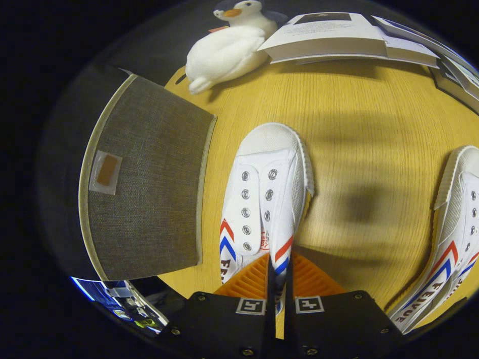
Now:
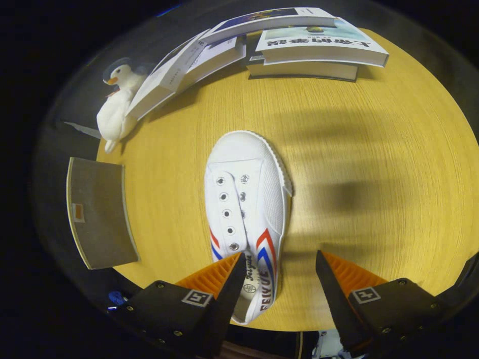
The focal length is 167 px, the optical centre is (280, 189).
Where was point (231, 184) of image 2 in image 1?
moved
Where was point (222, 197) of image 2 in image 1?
moved
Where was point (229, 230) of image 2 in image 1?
moved
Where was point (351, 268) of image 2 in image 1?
on the gripper
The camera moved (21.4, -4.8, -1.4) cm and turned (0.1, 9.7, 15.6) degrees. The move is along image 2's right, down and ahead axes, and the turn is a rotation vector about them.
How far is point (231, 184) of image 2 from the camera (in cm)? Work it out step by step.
Same point in image 1: it moved, so can't triangulate
Depth by eye ≈ 15.7 cm
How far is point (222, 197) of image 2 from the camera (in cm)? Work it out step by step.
Same point in image 1: it moved, so can't triangulate
Depth by eye ≈ 15.8 cm
